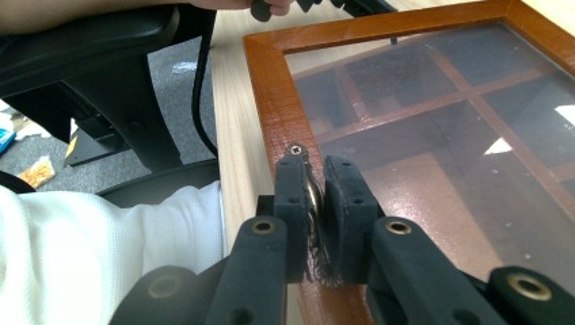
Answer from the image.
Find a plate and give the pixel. I'd need a view that shows the plate, and this one doesn't.
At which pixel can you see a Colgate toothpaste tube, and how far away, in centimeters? I can't spot any Colgate toothpaste tube.
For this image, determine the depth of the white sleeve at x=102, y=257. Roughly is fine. 26 cm
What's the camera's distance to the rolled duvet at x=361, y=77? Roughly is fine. This image doesn't seem to have a rolled duvet in it.
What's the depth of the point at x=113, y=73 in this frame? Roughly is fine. 34 cm
